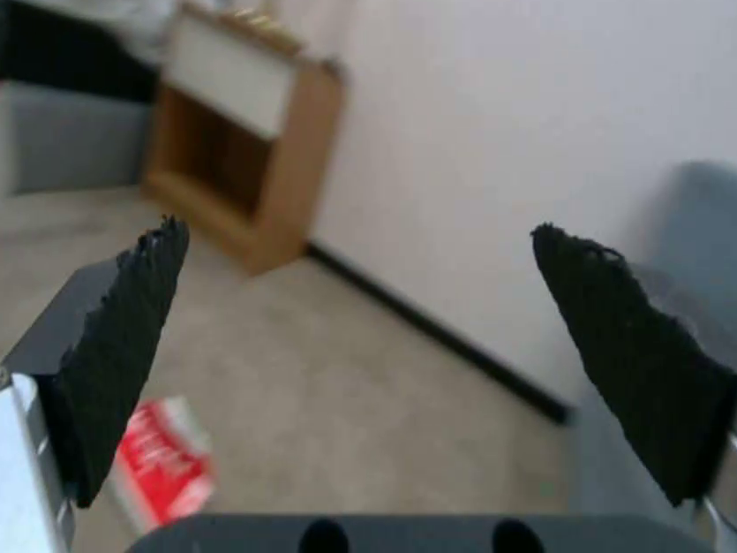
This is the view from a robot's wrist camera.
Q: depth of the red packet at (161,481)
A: 534 mm.
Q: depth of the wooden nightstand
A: 1057 mm.
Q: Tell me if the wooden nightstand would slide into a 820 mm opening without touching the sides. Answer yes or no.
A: Yes.
